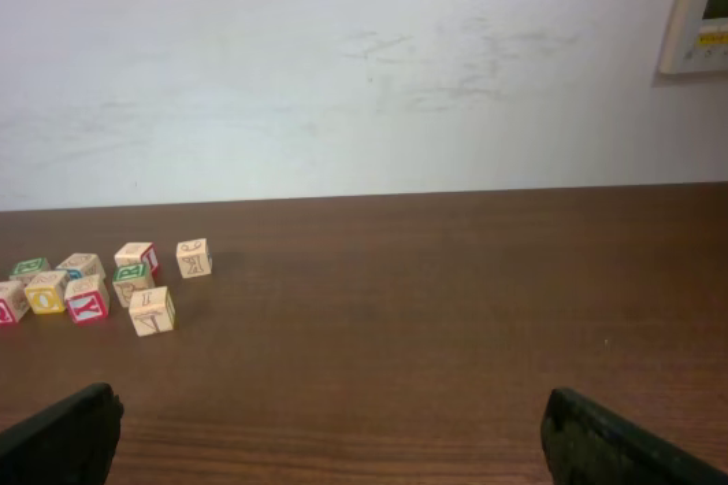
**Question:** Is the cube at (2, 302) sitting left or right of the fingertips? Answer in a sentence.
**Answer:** The lateral correction needed for the cube at (2, 302) is to the left.

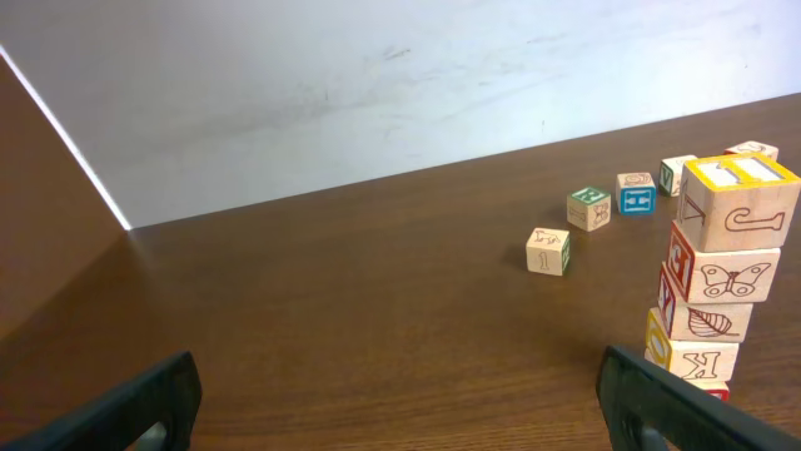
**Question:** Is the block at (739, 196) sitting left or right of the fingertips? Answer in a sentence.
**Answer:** The lateral correction needed for the block at (739, 196) is to the right.

